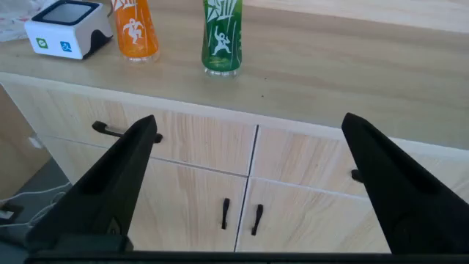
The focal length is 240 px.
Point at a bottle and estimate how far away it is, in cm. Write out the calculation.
Position in the image: (222, 57)
Endpoints: (204, 38), (240, 38)
Apparent size = 240 - 204 = 36 px
True size ≈ 5.6 cm
Depth = focal length × true size / apparent size = 240 × 5.6 / 36 = 37.3 cm
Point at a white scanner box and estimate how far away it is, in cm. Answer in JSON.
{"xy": [69, 30], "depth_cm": 39.8}
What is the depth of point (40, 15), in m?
0.423
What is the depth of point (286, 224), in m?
0.581
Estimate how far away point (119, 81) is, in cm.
39.5
